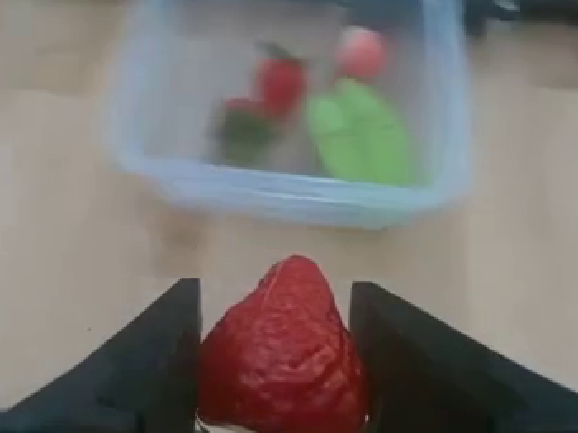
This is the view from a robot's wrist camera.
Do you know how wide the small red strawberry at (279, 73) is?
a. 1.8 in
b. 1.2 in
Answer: b.
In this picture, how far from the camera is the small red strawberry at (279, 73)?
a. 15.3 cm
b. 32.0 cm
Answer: b.
